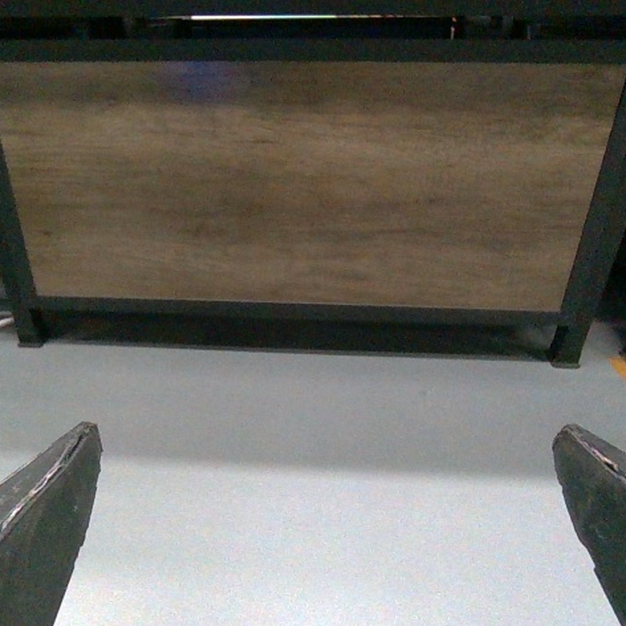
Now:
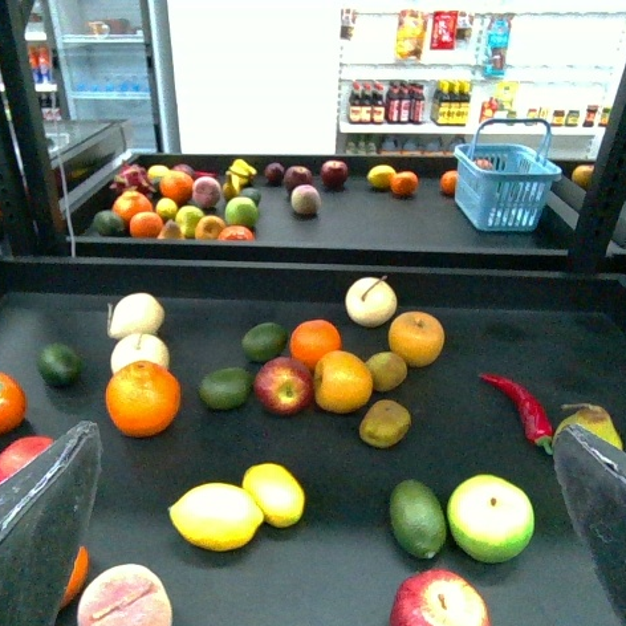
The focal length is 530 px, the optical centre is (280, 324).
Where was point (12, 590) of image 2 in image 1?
on the gripper
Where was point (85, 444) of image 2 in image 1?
on the gripper
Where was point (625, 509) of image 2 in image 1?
on the gripper
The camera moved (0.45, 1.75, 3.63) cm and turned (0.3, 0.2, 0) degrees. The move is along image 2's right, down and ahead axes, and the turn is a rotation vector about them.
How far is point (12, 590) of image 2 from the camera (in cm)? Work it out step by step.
Same point in image 1: it moves with the camera, so can't triangulate
Depth by eye ≈ 7.3 cm
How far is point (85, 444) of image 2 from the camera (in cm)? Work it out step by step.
Same point in image 1: it moves with the camera, so can't triangulate
Depth by eye ≈ 9.2 cm
